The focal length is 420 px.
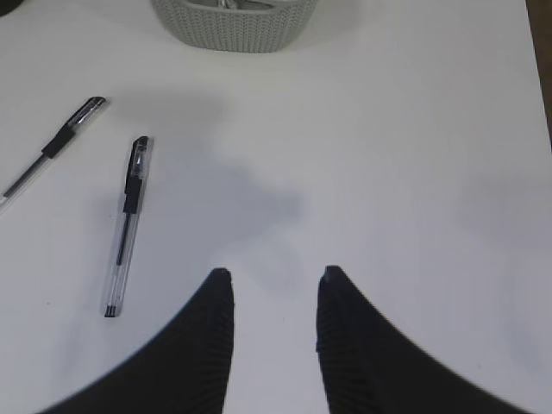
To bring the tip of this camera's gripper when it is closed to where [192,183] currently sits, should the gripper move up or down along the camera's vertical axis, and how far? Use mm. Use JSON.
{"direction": "up", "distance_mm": 32}

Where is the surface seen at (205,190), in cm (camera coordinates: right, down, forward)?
(-6.2, -0.1, 36.5)

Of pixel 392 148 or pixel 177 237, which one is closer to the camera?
pixel 177 237

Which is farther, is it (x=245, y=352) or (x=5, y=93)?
(x=5, y=93)

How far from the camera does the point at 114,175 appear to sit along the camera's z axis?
36.2 centimetres

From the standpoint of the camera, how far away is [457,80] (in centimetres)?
41.2

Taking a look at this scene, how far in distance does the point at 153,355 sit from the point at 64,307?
0.988ft

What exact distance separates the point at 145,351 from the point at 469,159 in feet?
1.238

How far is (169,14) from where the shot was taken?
34.4 cm

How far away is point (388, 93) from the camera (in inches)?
15.87

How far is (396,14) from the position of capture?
0.427 metres

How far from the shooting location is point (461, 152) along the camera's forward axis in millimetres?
393

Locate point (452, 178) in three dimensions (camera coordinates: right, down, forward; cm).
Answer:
(15.8, -1.2, 38.6)

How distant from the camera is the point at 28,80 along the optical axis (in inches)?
14.89

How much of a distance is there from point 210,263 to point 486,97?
0.990 ft

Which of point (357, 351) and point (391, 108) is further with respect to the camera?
point (391, 108)

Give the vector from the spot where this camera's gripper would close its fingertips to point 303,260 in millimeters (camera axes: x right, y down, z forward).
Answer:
(22, 33, 234)

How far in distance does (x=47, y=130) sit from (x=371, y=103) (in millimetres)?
289

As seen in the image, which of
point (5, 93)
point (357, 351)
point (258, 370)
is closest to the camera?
point (357, 351)

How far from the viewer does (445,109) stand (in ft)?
1.321

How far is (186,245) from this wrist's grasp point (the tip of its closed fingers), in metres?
0.243

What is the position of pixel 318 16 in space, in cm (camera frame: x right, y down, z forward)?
(4.0, -17.2, 42.0)

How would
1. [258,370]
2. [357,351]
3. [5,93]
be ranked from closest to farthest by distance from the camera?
[357,351] < [258,370] < [5,93]

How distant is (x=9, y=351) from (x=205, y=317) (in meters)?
0.313

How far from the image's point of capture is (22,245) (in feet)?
1.121

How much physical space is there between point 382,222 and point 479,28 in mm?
229

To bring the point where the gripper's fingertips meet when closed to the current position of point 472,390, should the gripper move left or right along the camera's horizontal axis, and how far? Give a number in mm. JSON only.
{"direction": "right", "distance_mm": 31}
